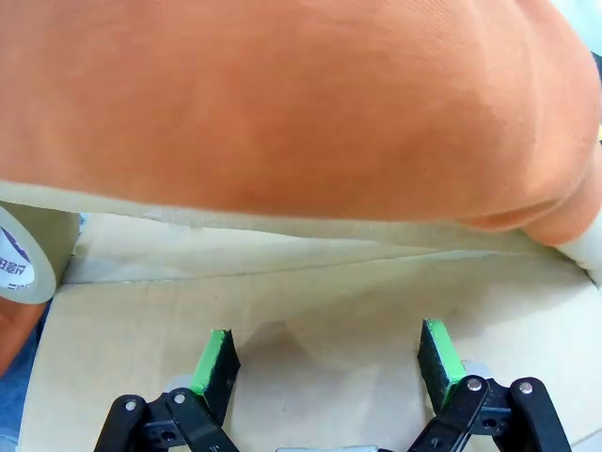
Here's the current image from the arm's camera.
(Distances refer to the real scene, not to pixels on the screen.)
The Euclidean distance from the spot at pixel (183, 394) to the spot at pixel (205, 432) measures 1.6 centimetres.
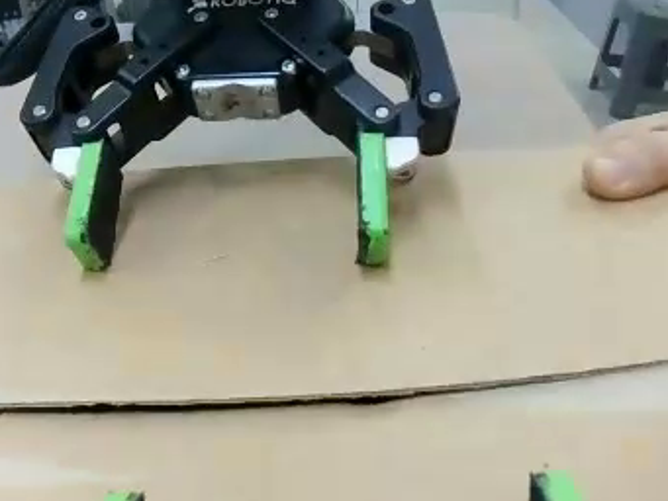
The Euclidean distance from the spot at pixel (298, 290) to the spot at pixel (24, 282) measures 9.3 centimetres.
